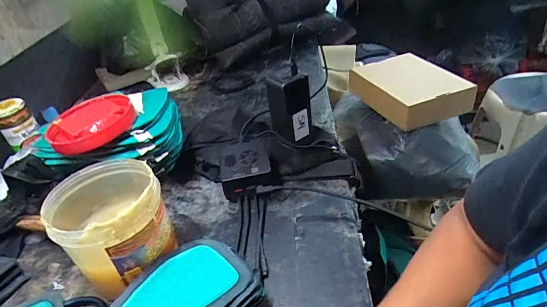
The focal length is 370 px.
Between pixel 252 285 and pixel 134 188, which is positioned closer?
pixel 252 285

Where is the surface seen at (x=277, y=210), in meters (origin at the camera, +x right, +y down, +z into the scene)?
(0.006, 0.082, 0.527)

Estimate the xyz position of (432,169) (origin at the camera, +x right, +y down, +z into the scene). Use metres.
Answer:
(0.384, 0.039, 0.888)

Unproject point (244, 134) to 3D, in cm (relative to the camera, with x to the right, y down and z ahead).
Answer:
(-5.0, -3.3, 63.6)

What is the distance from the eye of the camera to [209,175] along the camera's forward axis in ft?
1.979

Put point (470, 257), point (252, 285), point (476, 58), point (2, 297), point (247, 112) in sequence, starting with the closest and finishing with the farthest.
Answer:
point (470, 257), point (252, 285), point (2, 297), point (247, 112), point (476, 58)

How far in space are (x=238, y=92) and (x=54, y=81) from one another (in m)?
0.430

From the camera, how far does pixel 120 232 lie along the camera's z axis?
37.0 centimetres

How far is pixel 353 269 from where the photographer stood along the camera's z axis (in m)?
0.435

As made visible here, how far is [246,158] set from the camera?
54.9 cm

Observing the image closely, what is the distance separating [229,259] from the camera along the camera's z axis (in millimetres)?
421

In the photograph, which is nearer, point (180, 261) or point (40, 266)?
point (180, 261)

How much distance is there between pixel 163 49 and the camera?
874 millimetres

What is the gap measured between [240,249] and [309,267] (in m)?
0.093

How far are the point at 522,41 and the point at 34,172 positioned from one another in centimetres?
194.0

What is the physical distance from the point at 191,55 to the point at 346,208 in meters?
0.657

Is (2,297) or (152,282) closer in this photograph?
(152,282)

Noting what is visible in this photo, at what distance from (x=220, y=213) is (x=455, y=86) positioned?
64.6 centimetres

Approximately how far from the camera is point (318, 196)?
1.747 feet

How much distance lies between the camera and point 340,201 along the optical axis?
51.4 centimetres

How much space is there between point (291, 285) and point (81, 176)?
0.921 ft

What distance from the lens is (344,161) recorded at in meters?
0.578

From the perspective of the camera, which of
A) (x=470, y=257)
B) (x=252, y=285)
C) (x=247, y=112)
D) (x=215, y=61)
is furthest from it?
(x=215, y=61)
